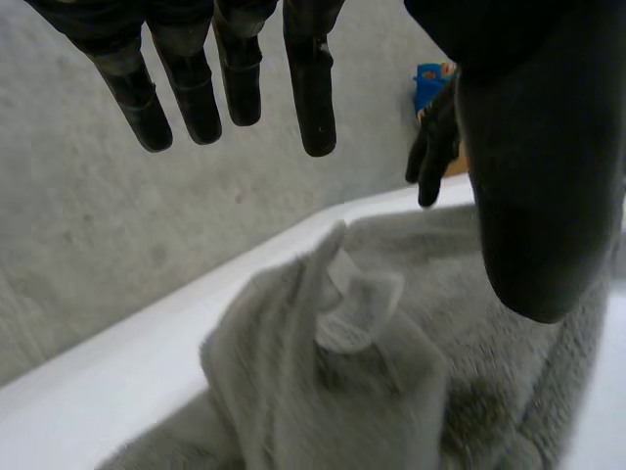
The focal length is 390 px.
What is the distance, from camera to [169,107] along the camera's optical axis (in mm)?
698

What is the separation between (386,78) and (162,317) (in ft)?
3.17

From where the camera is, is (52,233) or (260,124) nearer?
(52,233)

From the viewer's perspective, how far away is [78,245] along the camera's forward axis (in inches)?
22.56

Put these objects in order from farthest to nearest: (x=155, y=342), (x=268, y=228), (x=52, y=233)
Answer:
(x=268, y=228) > (x=52, y=233) > (x=155, y=342)

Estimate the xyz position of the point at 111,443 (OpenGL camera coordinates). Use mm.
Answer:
(-149, -151, -280)

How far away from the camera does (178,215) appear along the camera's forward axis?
2.255 ft

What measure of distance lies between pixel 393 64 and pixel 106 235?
99.5cm

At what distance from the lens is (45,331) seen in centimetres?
53.2

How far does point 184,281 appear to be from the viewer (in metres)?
0.68

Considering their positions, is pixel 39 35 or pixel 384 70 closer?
pixel 39 35

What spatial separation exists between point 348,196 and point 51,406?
78.3 cm

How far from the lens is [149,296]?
0.64 m

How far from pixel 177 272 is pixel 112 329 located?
142 millimetres

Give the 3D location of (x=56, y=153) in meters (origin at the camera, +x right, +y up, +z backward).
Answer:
(-0.383, 0.127, -0.566)

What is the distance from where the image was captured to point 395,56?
3.984 ft

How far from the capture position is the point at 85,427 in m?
0.32

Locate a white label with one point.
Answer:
(347, 318)
